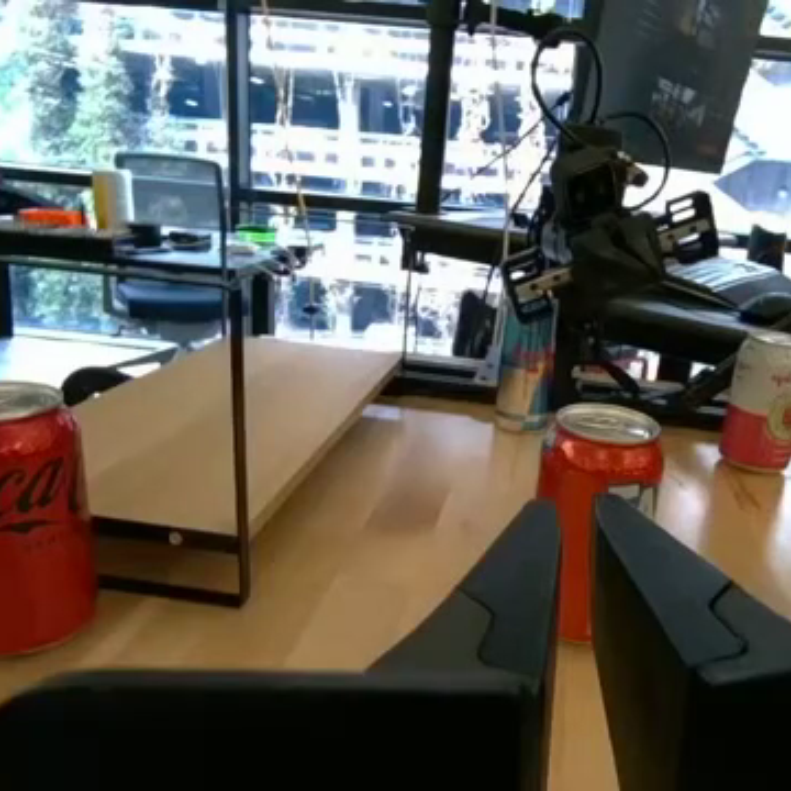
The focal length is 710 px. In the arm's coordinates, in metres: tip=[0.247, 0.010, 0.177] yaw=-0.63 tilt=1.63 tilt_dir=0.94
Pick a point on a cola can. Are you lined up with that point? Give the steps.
Cola can: at (600, 458)
Going straight down, the gripper lands: below the image
Offset right in the image ≈ 0.052 m
Offset up in the image ≈ 0.231 m
Image right, in the arm's axes = (cos(yaw), sin(yaw)) = (cos(-0.63), sin(-0.63)) = (0.808, -0.589)
Image up, in the arm's axes = (-sin(yaw), cos(yaw)) = (0.589, 0.808)
Move = offset right × image right + offset up × image up = 0.052 × (0.808, -0.589) + 0.231 × (0.589, 0.808) = (0.178, 0.156) m
Goal = tip + move = (0.247, 0.010) + (0.178, 0.156) = (0.425, 0.166) m
Distance to move = √(0.178² + 0.156²) = 0.237 m
Lined up (within 0.02 m)? 0.237 ≥ 0.02, so no
